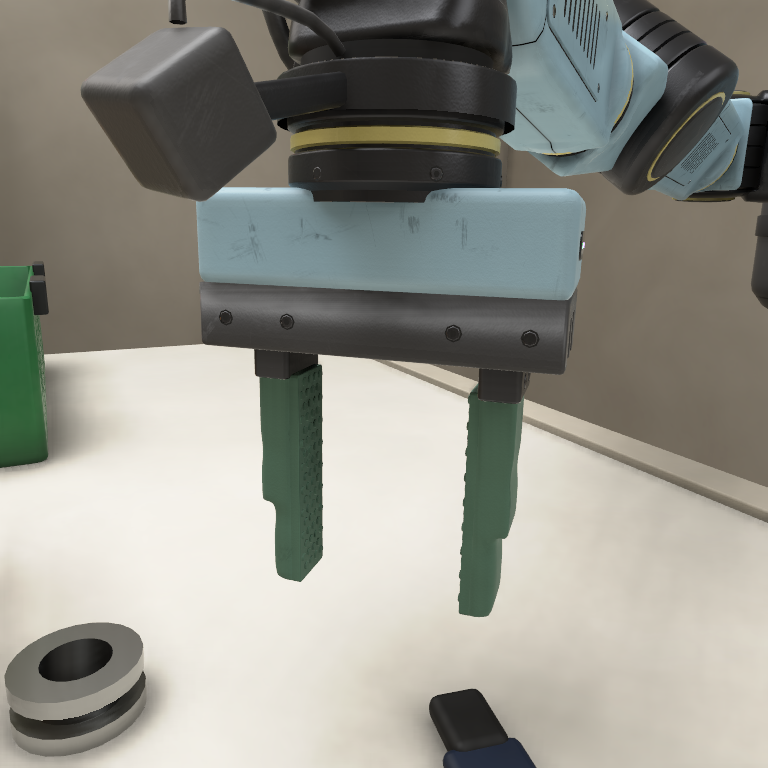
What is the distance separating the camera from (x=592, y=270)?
224.7cm

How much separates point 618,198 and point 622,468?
1.819 meters

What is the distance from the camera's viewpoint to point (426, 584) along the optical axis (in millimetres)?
348

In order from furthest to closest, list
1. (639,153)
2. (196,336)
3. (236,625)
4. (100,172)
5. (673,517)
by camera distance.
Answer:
1. (196,336)
2. (100,172)
3. (673,517)
4. (639,153)
5. (236,625)

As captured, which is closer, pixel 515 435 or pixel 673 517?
pixel 515 435

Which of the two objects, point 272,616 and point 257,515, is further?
point 257,515

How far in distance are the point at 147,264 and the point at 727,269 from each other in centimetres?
171.0

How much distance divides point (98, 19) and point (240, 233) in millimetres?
2099

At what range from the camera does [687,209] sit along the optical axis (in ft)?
6.221

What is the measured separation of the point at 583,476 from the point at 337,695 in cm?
29.9

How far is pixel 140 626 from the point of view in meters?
0.308

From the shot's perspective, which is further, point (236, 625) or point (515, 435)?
point (236, 625)

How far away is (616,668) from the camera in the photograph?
284 millimetres

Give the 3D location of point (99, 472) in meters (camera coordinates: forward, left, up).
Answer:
(0.498, 0.215, -0.067)

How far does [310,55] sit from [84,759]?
0.798ft

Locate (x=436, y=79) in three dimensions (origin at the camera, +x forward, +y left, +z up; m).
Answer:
(0.162, -0.013, 0.075)

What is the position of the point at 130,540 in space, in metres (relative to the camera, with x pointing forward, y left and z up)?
(0.392, 0.151, -0.093)

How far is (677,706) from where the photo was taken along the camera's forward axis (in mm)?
262

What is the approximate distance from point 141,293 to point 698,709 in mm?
2072

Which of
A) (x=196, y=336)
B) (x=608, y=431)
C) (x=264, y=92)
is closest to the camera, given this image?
(x=264, y=92)

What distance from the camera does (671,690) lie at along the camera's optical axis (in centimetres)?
27.1

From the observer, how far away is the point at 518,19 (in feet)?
0.712

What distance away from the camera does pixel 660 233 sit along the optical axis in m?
1.986
